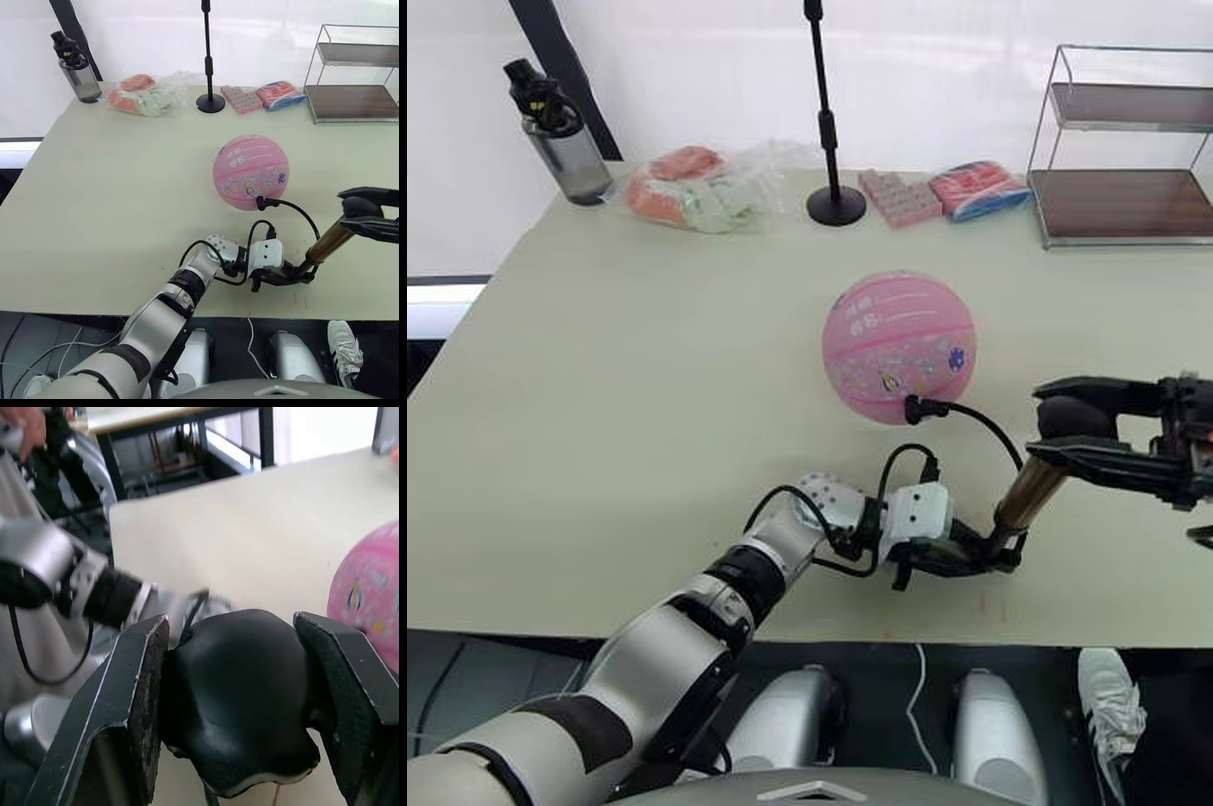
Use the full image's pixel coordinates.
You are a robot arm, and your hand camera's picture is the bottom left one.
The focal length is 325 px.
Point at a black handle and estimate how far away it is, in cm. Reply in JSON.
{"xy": [238, 706], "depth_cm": 7.0}
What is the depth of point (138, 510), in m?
0.78
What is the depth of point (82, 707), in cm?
6.1
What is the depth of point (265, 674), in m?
0.07
